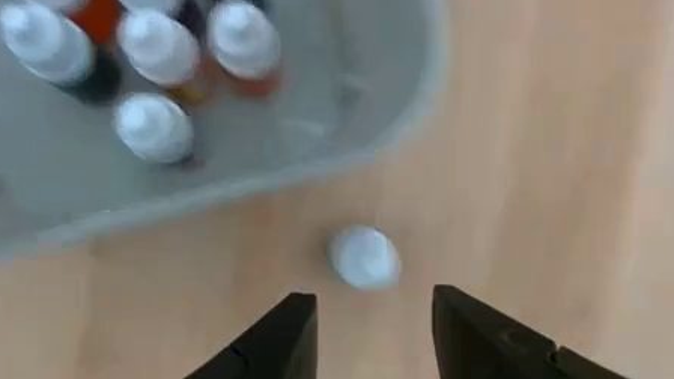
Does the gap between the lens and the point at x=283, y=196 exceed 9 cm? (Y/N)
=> Y.
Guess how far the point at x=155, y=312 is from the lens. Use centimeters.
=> 16.6 cm.
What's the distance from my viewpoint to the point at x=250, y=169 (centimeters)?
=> 17.1 cm.
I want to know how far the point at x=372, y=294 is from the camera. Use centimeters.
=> 17.5 cm.
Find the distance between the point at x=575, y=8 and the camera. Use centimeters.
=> 18.8 cm.
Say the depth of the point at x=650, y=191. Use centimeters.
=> 18.9 cm.
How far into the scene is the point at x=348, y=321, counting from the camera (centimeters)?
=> 17.4 cm.
